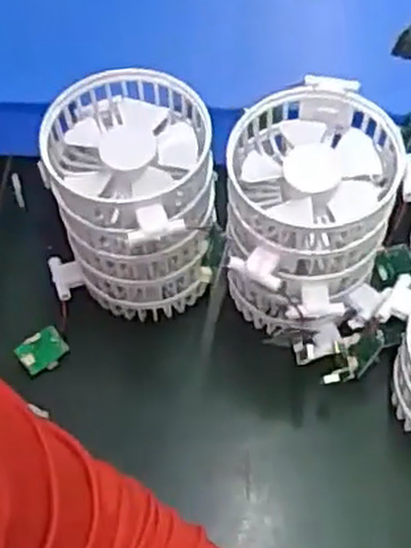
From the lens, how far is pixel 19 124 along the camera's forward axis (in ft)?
1.789

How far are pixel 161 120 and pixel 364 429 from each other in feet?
0.712

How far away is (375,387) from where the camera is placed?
1.597 ft

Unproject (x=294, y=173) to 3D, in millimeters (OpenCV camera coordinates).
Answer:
(47, -52, 444)

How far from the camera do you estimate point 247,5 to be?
32.74 inches

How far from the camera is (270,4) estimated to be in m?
0.834

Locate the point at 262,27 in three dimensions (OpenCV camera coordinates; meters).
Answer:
(0.055, -0.239, 0.843)

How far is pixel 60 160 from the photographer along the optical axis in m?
0.471

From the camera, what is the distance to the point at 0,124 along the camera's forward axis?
0.547 m

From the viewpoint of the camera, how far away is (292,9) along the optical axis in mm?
835

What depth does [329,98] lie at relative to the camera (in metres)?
0.456

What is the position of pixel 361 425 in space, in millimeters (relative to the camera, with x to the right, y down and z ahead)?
(95, 93, 481)

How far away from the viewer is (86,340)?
515 millimetres
